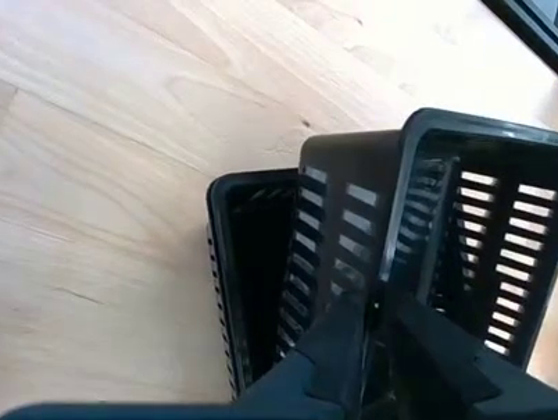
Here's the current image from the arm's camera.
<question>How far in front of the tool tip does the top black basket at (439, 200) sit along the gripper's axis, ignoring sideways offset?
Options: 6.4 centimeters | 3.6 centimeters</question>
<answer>6.4 centimeters</answer>
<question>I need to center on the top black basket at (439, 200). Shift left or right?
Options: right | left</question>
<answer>right</answer>
